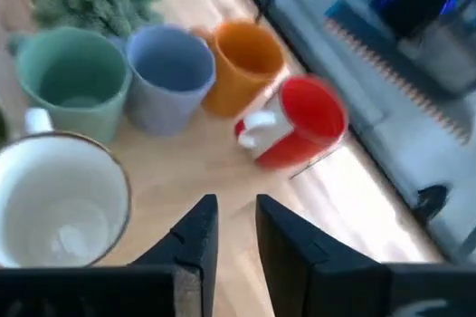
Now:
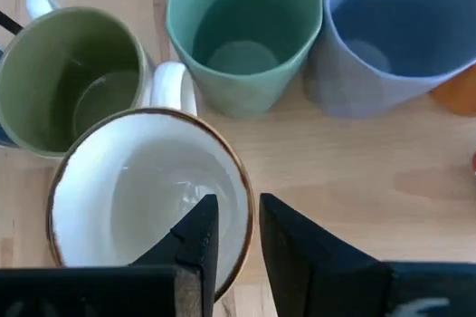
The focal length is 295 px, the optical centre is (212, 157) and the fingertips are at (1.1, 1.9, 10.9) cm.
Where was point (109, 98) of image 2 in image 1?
out of view
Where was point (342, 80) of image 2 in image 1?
[151, 105]
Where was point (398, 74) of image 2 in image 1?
[179, 91]
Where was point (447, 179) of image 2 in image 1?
[231, 155]
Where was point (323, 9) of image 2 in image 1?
[128, 64]
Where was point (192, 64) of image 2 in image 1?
[49, 106]
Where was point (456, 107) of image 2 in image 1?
[220, 111]
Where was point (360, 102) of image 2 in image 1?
[167, 119]
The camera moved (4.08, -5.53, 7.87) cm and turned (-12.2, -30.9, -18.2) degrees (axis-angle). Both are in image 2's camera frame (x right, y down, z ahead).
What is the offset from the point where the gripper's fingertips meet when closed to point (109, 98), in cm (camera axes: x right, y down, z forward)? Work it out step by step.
In image 1: out of view, so can't triangulate
Depth by eye ≈ 25.7 cm
Right of the camera = (x − centre x) × depth / focal length = (109 − 212) × 25.7 / 295 = -9.0 cm
Down from the camera = (y − centre y) × depth / focal length = (98 − 157) × 25.7 / 295 = -5.1 cm
Offset = (right, down, depth) − fingertips = (-9.0, -5.1, 25.7) − (1.1, 1.9, 10.9) = (-10.1, -7.0, 14.8) cm
Would closing now pinch that exact spot? no
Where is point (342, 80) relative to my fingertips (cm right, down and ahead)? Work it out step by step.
In image 1: (151, 105)
Lens distortion: small
Without the rotation = (151, 105) rotated by (12.2, 30.9, 18.2) degrees = (348, 40)
Disparity in y = 40 − 80 = -40 px
Pixels from centre = 40 − 157 = -117 px
Depth = (focal length × move down − pixels from centre × move ahead) / disparity = (295 × (-5.53) − (-117) × 7.87) / (-40) = (-1631.35 − (-920.79)) / (-40) = -710.56 / (-40) = 17.8 cm
Right of the camera = (x − centre x) × depth / focal length = (342 − 212) × 17.8 / 295 = 7.8 cm
Down from the camera = (y − centre y) × depth / focal length = (80 − 157) × 17.8 / 295 = -4.6 cm
Offset = (right, down, depth) − fingertips = (7.8, -4.6, 17.8) − (1.1, 1.9, 10.9) = (6.7, -6.5, 6.9) cm
Would closing now pinch that exact spot? no
